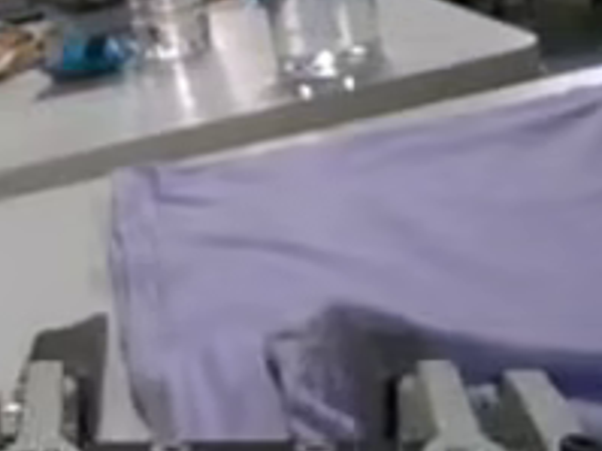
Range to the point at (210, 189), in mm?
468 millimetres
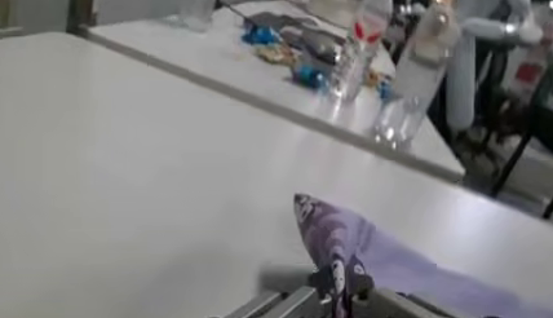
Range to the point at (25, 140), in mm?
330 millimetres
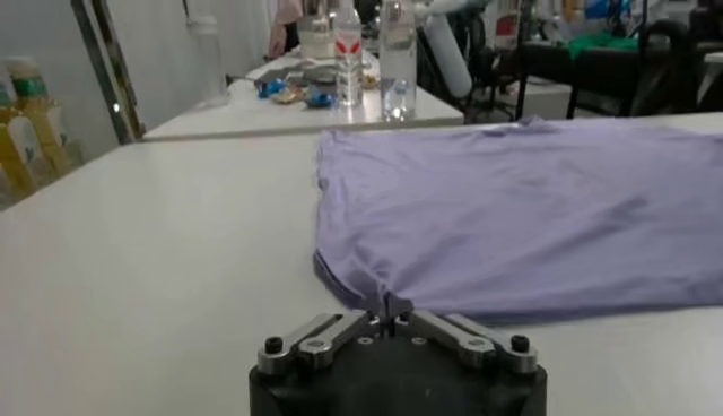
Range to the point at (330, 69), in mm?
1446 millimetres
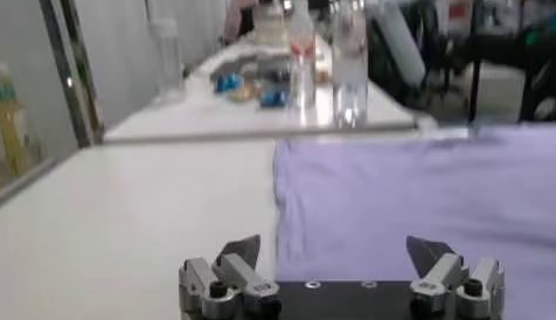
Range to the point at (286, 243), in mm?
340 millimetres
